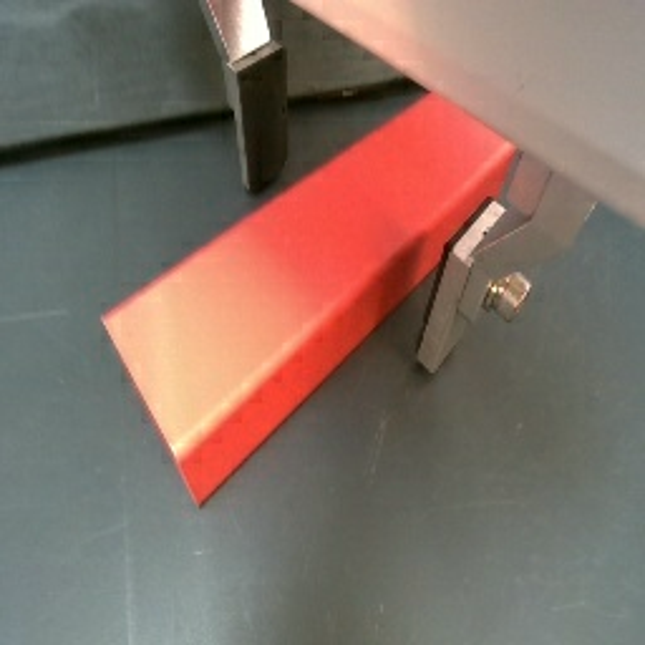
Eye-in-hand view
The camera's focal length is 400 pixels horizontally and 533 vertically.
What is the true 3D distance from the surface at [142, 147] to the surface at [76, 263], in centimetres? Format: JSON

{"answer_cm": 5.7}

Does the gap between the lens and the surface at [76, 49] exceed 7.9 cm? Format: JSON

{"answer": true}

Can you measure the surface at [525, 348] to the surface at [477, 462], in centimetres? Format: JSON

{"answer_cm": 4.1}

